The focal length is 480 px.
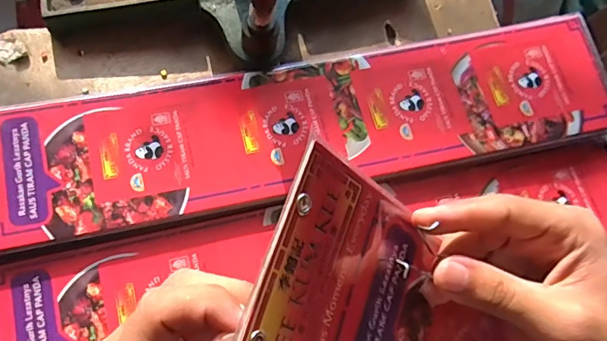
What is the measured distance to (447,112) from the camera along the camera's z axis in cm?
42.5

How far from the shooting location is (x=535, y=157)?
44.4cm

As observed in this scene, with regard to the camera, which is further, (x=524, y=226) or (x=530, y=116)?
(x=530, y=116)

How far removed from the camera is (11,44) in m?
0.40

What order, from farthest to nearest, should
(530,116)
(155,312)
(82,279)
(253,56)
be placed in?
(530,116) → (253,56) → (82,279) → (155,312)

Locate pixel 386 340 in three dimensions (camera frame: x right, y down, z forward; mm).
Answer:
(39, 82, 238)

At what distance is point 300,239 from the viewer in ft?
0.64

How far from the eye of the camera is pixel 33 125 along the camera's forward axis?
34.9 cm

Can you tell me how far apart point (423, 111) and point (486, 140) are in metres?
0.06

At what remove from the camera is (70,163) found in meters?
0.35

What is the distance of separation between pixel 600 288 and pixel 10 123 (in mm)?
385

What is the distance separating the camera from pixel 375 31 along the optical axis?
470mm

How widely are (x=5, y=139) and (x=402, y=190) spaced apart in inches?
12.44

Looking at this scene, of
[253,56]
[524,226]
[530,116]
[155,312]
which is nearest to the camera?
[155,312]

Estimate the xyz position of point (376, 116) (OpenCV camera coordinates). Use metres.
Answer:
(0.060, -0.045, 0.411)

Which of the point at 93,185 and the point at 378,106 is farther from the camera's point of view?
the point at 378,106

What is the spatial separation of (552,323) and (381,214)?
0.09 metres

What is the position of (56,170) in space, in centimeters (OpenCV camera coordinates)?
(-18.5, 0.0, 34.2)

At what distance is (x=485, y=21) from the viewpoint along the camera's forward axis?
51.2 centimetres

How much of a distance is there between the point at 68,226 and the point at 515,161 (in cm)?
37.1

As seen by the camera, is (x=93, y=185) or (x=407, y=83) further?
(x=407, y=83)

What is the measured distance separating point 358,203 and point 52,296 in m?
0.24

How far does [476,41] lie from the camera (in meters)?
0.45
